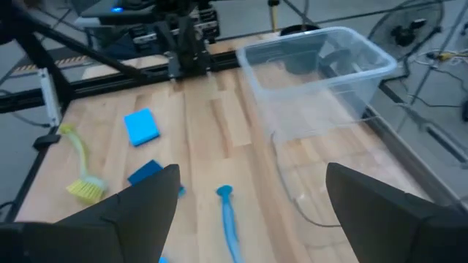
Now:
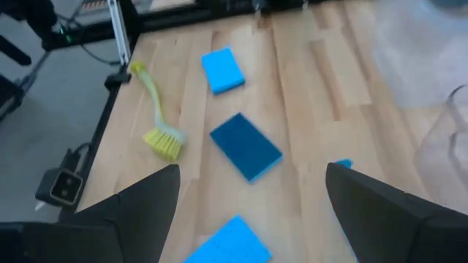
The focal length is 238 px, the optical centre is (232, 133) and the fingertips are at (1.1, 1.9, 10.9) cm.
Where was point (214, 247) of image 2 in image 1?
out of view
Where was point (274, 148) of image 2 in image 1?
[179, 184]
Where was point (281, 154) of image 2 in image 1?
[184, 187]
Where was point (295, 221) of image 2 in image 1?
[192, 238]
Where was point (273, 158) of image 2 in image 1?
[177, 191]
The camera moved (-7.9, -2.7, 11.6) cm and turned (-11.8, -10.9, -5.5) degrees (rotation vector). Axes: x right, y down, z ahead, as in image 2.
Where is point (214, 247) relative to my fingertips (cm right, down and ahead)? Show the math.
In image 1: out of view, so can't triangulate
Depth ≈ 28.2 cm
Right of the camera = (x - centre x) · depth / focal length = (214 - 232) · 28.2 / 238 = -2.1 cm
Down from the camera = (y - centre y) · depth / focal length = (247 - 133) · 28.2 / 238 = 13.5 cm
From the fingertips = (right, down, depth) - fingertips = (-2.1, 13.5, 28.2) - (1.1, 1.9, 10.9) = (-3.2, 11.6, 17.3) cm
If I closed now, would that point be between the fingertips? no
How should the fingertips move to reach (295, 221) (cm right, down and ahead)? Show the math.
In image 1: (192, 238)
Lens distortion: small
With the camera's turn undone = (192, 238) rotated by (11.8, 10.9, 5.5) degrees = (232, 181)
Shift in x = 232 - 295 = -63 px
Pixels from centre = 232 - 232 = 0 px
Depth = (focal length · move right - pixels from centre · move ahead) / shift = (238 · (-7.9) - 0 · 11.6) / (-63) = (-1880.2 - 0) / (-63) = -1880.2 / (-63) = 29.8 cm
Right of the camera = (x - centre x) · depth / focal length = (295 - 232) · 29.8 / 238 = 7.9 cm
Down from the camera = (y - centre y) · depth / focal length = (221 - 133) · 29.8 / 238 = 11.0 cm
From the fingertips = (right, down, depth) - fingertips = (7.9, 11.0, 29.8) - (1.1, 1.9, 10.9) = (6.8, 9.1, 18.9) cm
If I closed now, would that point be between the fingertips? no
